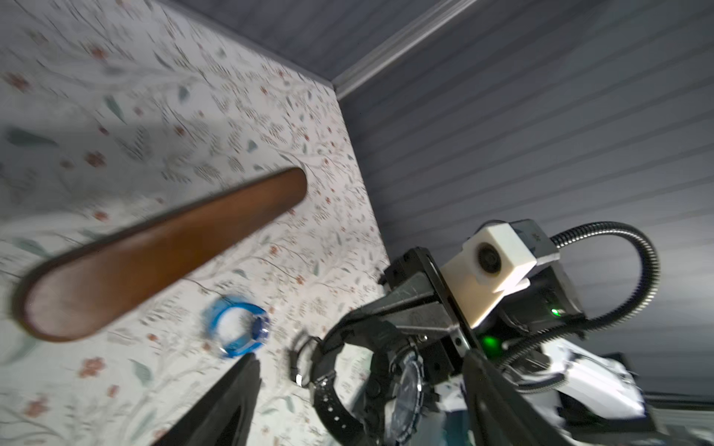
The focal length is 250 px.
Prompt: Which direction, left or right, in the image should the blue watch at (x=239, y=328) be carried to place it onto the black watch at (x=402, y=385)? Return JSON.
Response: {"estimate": "right"}

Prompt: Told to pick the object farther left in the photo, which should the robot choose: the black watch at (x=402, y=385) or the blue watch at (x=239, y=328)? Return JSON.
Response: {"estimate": "the blue watch"}

